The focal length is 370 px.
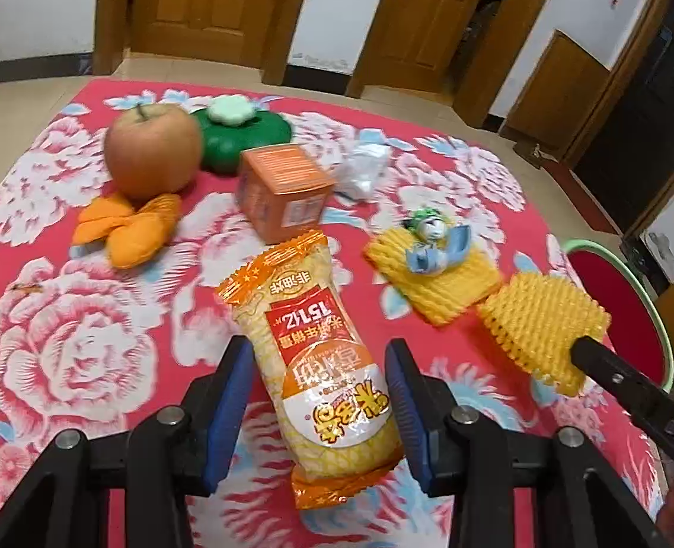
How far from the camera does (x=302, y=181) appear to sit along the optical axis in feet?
0.716

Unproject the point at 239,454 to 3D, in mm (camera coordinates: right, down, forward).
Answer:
(-44, 84, 150)

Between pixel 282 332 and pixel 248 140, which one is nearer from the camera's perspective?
pixel 282 332

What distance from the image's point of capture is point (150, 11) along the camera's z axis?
1.383 metres

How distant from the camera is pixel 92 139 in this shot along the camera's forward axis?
0.250 meters

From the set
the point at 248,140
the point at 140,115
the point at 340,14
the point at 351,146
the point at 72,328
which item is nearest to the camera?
the point at 72,328

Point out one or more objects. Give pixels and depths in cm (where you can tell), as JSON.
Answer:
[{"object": "orange box", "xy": [283, 190], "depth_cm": 20.7}, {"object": "white lid", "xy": [231, 108], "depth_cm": 26.2}, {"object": "red floral tablecloth", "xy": [61, 334], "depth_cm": 15.0}, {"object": "blue-and-green wrapper", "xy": [431, 239]}, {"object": "apple", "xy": [152, 148], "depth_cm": 19.0}, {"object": "crumpled white wrapper", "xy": [363, 169], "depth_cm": 28.3}]

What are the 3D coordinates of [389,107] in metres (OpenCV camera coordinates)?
(0.303, -0.929, 1.886)

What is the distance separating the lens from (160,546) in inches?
1.65

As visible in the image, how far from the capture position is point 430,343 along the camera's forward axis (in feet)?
0.741

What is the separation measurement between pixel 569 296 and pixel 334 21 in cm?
176.0

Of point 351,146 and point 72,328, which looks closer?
point 72,328

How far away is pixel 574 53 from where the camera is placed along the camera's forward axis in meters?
1.713

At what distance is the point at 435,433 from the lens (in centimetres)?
7.4

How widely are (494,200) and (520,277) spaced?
18.7 cm

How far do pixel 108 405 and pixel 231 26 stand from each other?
200.2 cm

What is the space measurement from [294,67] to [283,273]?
5.945 ft

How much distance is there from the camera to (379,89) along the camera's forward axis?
6.702 feet
